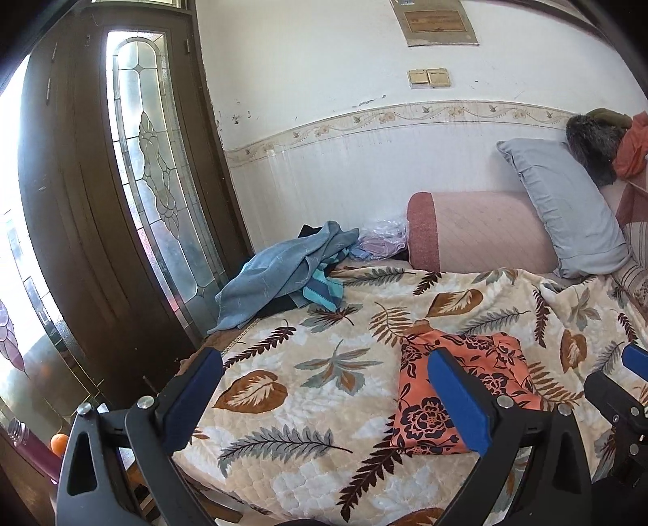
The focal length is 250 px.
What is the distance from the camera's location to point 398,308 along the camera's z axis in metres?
0.61

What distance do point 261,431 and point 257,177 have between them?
1.17m

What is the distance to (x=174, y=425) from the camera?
6.4 cm

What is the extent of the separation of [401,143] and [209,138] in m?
0.91

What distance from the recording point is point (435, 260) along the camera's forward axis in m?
0.75

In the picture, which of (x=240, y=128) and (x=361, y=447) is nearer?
(x=361, y=447)

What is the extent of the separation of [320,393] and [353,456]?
14.5cm

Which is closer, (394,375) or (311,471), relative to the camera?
(311,471)

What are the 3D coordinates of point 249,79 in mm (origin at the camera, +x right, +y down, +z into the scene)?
(-378, -1011, 927)

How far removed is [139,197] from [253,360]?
0.75m

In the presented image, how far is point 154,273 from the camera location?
79.8 cm

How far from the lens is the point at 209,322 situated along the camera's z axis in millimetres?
1064

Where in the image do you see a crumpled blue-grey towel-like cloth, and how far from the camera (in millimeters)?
[284,267], 683 millimeters

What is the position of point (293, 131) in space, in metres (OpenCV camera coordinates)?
(-0.142, -0.684, 1.013)

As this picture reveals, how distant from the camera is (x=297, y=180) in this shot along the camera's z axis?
1.13 m

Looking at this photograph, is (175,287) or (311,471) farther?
(175,287)

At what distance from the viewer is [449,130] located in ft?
2.54

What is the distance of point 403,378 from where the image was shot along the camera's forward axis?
36.1 centimetres
